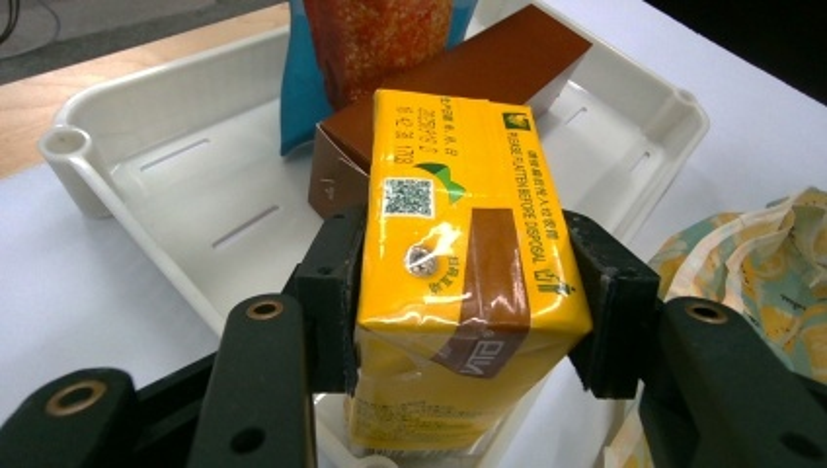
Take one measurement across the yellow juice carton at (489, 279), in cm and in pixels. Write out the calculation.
Physical span ≈ 4.1 cm
Edge pixels: (364, 269), (581, 288)
Apparent span = √((581 − 364)² + (288 − 269)²) = 218 px
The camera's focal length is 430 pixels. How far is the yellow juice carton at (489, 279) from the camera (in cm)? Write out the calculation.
Distance = focal length × physical span / apparent span = 430 × 4.1 / 218 = 8.1 cm
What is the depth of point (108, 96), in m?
0.174
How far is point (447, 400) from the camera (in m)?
0.096
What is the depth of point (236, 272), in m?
0.181
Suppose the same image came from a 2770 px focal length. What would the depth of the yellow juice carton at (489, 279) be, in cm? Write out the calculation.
Distance = focal length × physical span / apparent span = 2770 × 4.1 / 218 = 52.1 cm
